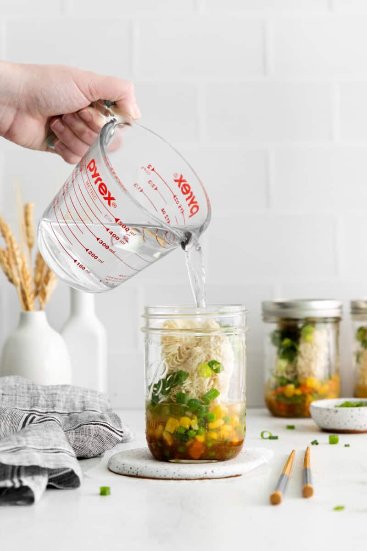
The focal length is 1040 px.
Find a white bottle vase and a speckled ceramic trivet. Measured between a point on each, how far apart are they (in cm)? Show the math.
White bottle vase: at (86, 342), depth ≈ 118.0 cm
Speckled ceramic trivet: at (185, 471), depth ≈ 82.3 cm
Gap across the image ≈ 13.7 cm
Depth gap = 118.0 - 82.3 = 35.7 cm
Total distance = √(gap across the image² + depth gap²) = √(13.7² + 35.7²) = 38.2 cm
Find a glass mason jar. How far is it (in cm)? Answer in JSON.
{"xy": [195, 382], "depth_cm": 82.7}
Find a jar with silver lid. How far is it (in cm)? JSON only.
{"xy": [300, 354], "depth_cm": 113.1}
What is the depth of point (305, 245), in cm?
124.8
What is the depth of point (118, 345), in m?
1.243
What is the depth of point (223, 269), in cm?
124.4
